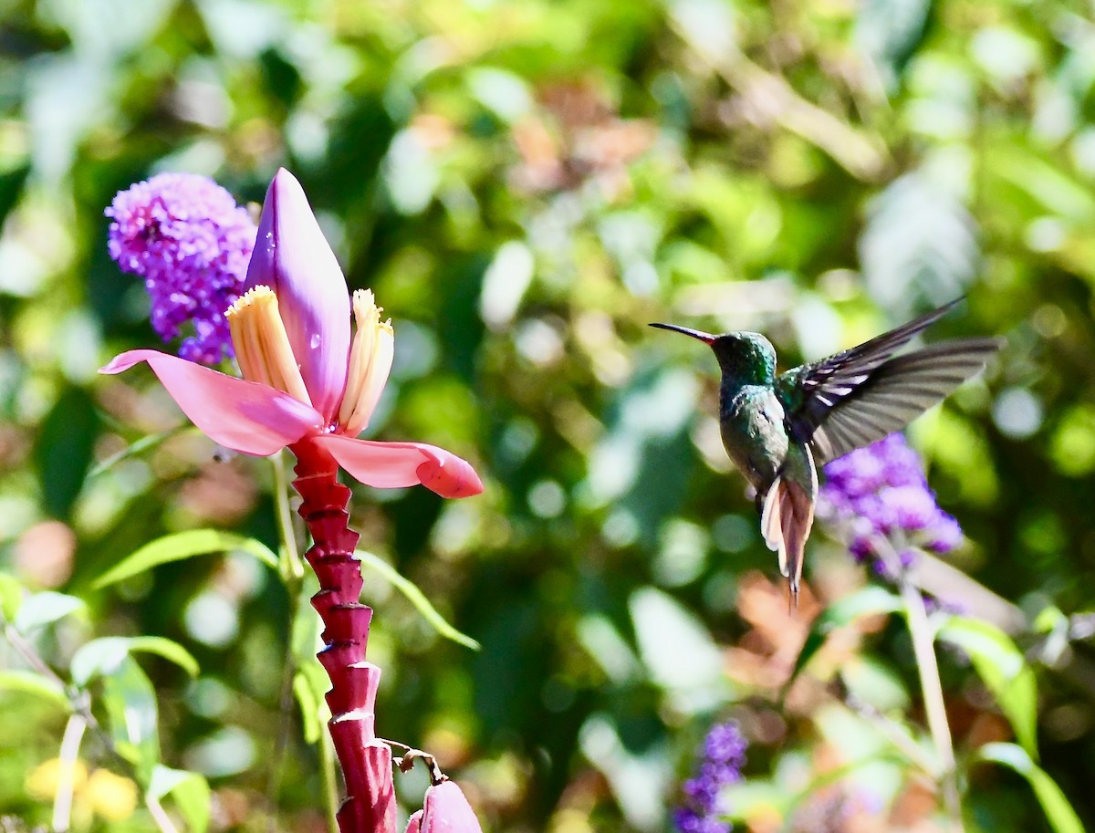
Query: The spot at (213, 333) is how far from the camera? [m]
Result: 0.564
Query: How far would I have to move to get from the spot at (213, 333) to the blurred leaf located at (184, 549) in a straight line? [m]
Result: 0.073
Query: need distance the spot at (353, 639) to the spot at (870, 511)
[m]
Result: 0.323
